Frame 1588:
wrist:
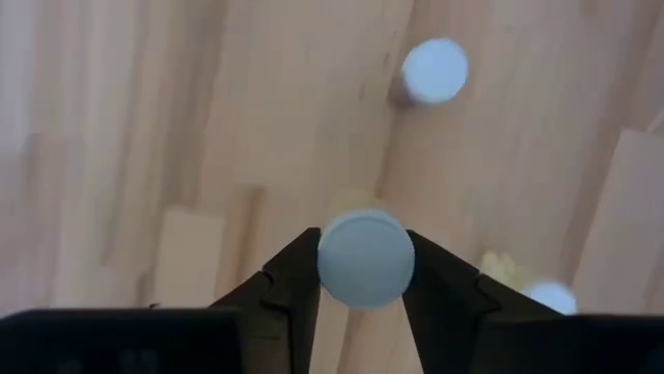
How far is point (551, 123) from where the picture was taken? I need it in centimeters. 20 cm.
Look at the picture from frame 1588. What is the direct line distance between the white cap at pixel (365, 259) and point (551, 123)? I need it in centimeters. 18 cm.
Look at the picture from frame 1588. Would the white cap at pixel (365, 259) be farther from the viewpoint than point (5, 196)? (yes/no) No.
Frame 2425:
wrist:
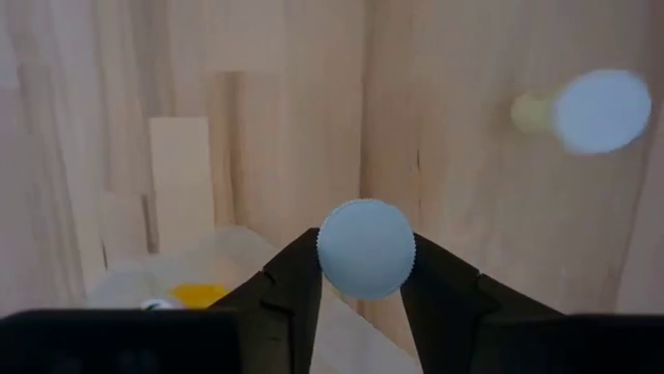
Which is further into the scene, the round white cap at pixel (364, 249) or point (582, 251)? Point (582, 251).
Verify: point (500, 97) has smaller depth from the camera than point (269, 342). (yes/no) No.
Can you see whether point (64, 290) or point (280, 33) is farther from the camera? Point (64, 290).
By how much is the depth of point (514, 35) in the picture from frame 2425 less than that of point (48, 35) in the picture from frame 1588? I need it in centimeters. 4 cm.
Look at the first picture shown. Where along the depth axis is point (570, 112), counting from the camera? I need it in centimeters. 20 cm.
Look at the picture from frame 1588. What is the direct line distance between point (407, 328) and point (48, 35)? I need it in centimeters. 29 cm.
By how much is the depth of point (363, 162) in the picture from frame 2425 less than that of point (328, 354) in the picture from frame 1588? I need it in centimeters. 4 cm.
